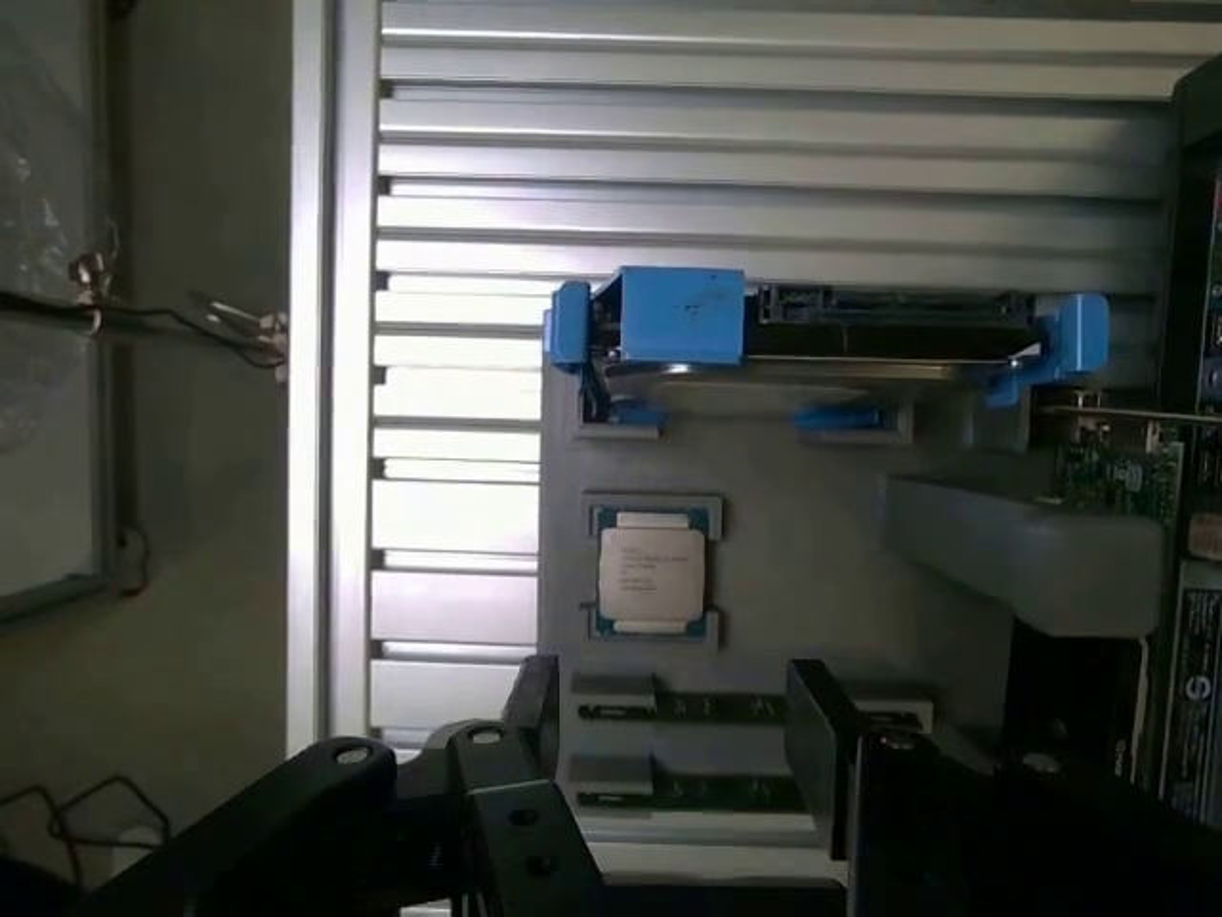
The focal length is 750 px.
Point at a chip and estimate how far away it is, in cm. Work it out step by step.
Pixel: (652, 574)
Opposite edges: (598, 580), (703, 580)
Apparent size = 703 − 598 = 105 px
Real size ≈ 4.2 cm
Depth = focal length × real size ÷ apparent size = 750 × 4.2 ÷ 105 = 30.0 cm
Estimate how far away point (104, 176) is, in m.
1.063
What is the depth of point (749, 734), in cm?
31.6
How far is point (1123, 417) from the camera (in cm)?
24.2
